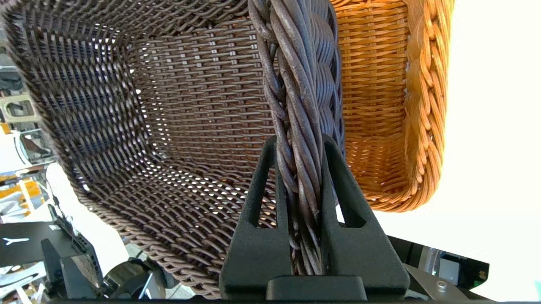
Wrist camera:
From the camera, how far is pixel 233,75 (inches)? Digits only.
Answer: 10.9
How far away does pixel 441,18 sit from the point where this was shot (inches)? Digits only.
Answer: 5.6
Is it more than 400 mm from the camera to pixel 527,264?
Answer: No
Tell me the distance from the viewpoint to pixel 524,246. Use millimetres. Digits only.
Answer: 227
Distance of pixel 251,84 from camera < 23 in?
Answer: Yes
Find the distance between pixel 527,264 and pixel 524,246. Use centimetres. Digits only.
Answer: 1.6
